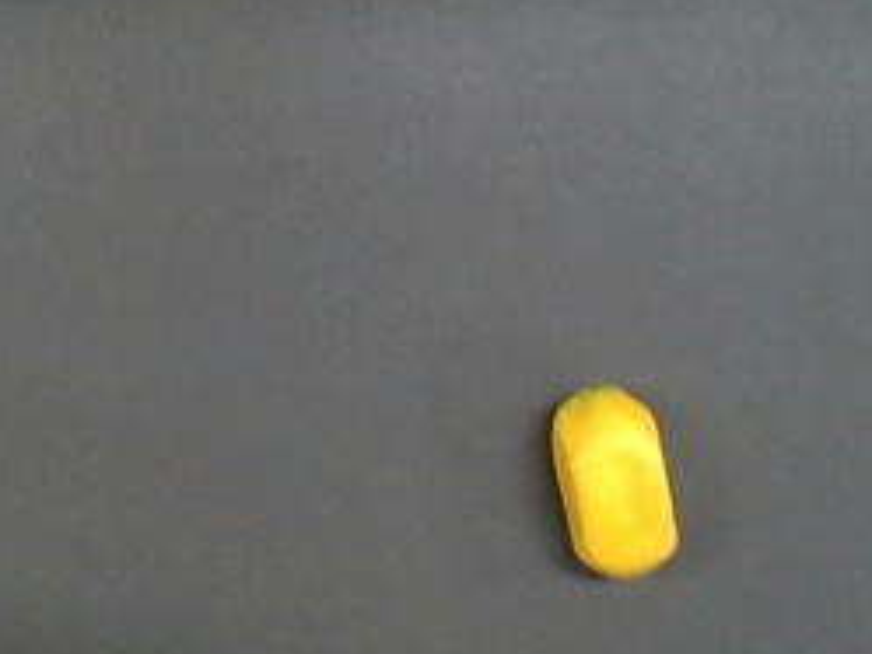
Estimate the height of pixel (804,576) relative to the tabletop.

0.0 cm

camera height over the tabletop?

60.4 cm

